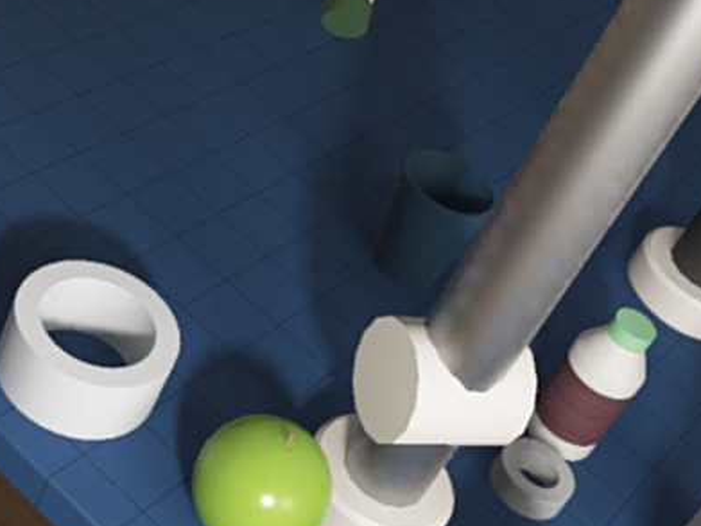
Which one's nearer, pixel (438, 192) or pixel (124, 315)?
The closer one is pixel (124, 315).
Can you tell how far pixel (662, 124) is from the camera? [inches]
It's about 29.6in away.
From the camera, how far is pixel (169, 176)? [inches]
Somewhere near 44.9in.
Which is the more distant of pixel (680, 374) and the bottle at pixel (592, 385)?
Pixel (680, 374), by depth.
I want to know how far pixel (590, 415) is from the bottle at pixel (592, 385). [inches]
That's roughly 1.0in.
